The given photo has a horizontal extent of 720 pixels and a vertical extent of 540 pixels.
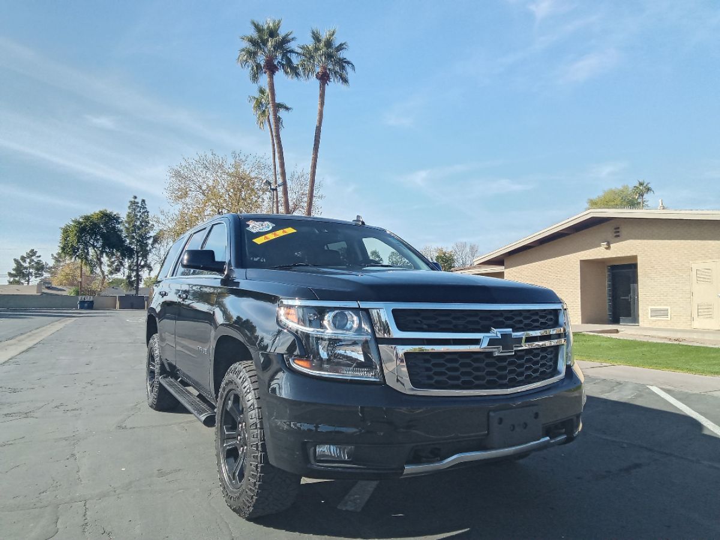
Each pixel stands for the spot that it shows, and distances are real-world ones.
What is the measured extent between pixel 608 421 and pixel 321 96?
2644cm

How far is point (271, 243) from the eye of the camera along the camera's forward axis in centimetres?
397

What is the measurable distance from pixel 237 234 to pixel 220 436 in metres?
1.48

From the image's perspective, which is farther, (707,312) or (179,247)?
(707,312)

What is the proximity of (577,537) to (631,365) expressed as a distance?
7.76 metres

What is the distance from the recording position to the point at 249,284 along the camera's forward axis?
10.8 ft

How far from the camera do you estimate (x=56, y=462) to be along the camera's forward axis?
4195 mm

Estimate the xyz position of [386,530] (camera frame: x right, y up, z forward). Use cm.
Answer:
(15, -149, 298)

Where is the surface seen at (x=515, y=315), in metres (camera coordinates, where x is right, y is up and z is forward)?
(0.87, -0.26, 2.94)

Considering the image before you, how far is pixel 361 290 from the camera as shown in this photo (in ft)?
8.73

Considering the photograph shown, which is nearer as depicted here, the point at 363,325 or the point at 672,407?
the point at 363,325

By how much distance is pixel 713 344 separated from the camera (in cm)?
1391

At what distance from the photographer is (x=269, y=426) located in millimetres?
2660

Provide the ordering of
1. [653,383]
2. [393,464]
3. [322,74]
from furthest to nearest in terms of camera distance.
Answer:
[322,74] → [653,383] → [393,464]

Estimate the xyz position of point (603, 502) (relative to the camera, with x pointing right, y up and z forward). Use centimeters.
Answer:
(160, -153, 343)

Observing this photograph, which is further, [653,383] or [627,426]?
[653,383]

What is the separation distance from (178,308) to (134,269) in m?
78.4

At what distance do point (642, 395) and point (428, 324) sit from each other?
214 inches

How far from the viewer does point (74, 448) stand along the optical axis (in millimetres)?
4594

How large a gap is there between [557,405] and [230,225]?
268 cm

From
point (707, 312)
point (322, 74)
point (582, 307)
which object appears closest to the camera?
point (707, 312)

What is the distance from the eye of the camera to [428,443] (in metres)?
2.51

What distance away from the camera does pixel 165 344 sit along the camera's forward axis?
17.5 ft
